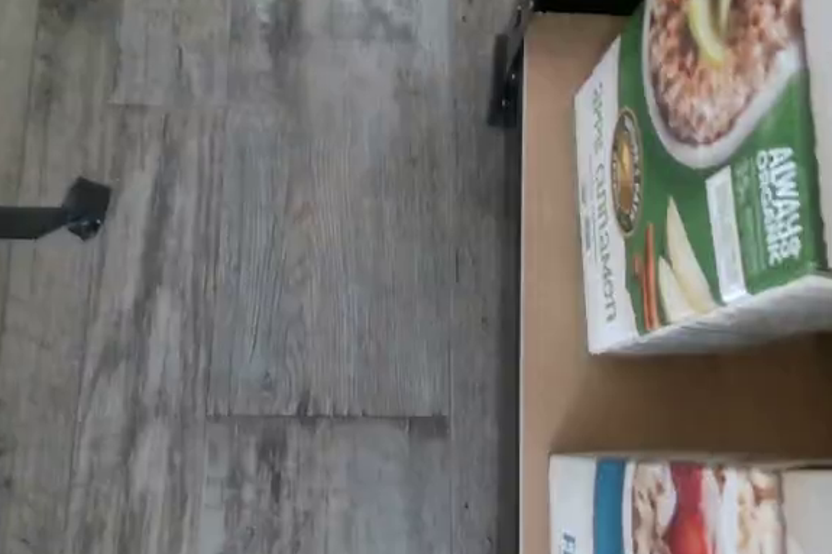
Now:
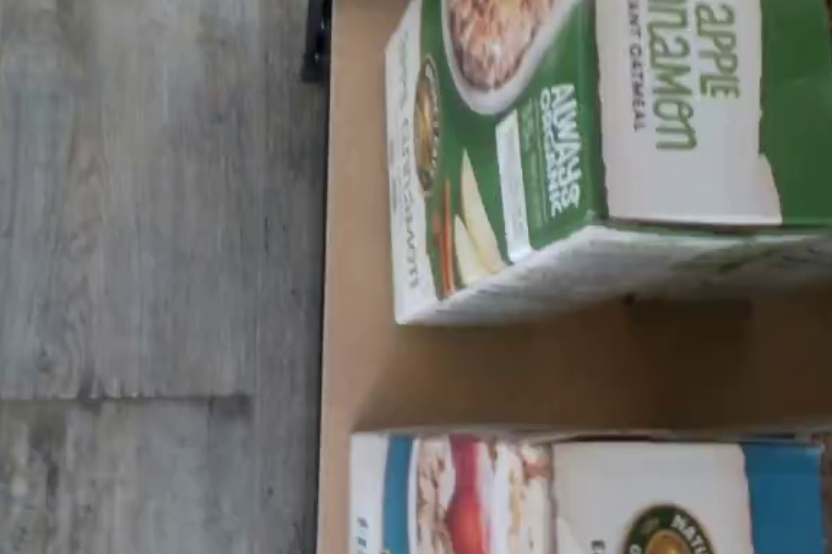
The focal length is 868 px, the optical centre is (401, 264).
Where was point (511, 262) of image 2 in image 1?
[723, 303]
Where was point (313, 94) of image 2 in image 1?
[498, 136]
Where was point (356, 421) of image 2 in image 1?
[553, 444]
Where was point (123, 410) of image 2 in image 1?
[335, 427]
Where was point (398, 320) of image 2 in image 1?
[592, 350]
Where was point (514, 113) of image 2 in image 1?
[727, 169]
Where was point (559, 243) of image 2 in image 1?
[775, 289]
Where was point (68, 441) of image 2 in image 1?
[289, 453]
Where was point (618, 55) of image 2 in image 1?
[831, 121]
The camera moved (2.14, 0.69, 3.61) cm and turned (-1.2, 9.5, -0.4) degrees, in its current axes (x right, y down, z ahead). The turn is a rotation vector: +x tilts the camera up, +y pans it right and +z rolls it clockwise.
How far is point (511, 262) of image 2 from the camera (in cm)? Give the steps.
Same point in image 1: (723, 303)
Lens distortion: small
Corrected for the turn = (723, 303) rotated by (1.2, -9.5, 0.4) degrees = (567, 285)
Disparity in x = 567 - 511 = 56 px
Pixels from centre = 567 - 401 = 166 px
Depth = (focal length * move right - pixels from centre * move ahead) / disparity = (868 * 2.14 - 166 * 3.61) / 56 = (1857.52 - 599.26) / 56 = 1258.26 / 56 = 22.5 cm
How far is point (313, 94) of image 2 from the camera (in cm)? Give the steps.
Same point in image 1: (498, 136)
Lens distortion: small
Corrected for the turn = (498, 136) rotated by (1.2, -9.5, 0.4) degrees = (355, 118)
Disparity in x = 355 - 313 = 42 px
Pixels from centre = 355 - 401 = -46 px
Depth = (focal length * move right - pixels from centre * move ahead) / disparity = (868 * 2.14 - (-46) * 3.61) / 42 = (1857.52 - (-166.06)) / 42 = 2023.58 / 42 = 48.2 cm
